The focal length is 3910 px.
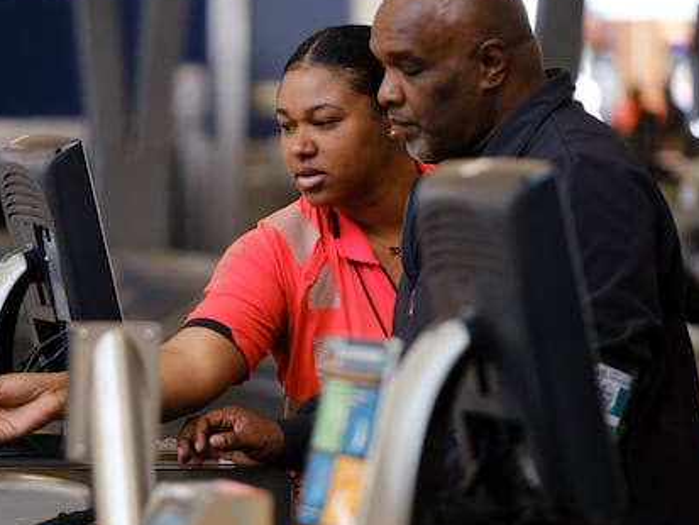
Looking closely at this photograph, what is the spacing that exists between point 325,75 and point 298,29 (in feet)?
71.6

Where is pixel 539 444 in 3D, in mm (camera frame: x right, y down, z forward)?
(178, 171, 3681)

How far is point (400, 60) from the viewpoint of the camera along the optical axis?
4808 mm

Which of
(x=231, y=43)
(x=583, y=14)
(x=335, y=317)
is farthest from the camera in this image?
(x=231, y=43)

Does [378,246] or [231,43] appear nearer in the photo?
[378,246]

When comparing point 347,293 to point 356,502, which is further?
point 347,293

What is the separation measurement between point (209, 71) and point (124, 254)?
8764mm

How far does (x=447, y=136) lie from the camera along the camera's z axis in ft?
16.0

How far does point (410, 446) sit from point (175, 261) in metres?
14.7

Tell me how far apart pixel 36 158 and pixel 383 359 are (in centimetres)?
225

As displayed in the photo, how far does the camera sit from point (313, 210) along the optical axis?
20.7 ft

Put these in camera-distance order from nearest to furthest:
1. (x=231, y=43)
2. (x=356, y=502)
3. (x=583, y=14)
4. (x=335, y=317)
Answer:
1. (x=356, y=502)
2. (x=335, y=317)
3. (x=583, y=14)
4. (x=231, y=43)

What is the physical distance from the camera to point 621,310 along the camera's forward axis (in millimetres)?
4461

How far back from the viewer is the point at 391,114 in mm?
4890

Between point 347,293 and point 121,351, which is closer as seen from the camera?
point 121,351

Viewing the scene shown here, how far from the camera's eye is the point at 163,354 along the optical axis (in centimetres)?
587

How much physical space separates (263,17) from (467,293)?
23.9 meters

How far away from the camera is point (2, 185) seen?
6446 mm

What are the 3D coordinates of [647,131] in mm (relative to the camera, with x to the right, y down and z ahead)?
(2294, -1010, 30098)

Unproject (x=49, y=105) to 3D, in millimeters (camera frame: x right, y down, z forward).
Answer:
(-2318, -1211, 30186)

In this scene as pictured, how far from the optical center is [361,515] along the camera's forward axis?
11.9ft

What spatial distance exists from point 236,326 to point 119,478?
2.03m

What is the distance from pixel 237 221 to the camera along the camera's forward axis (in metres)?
28.2
